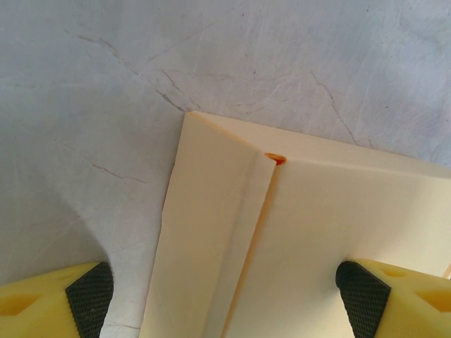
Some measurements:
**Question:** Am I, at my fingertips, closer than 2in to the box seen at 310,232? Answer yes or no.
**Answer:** yes

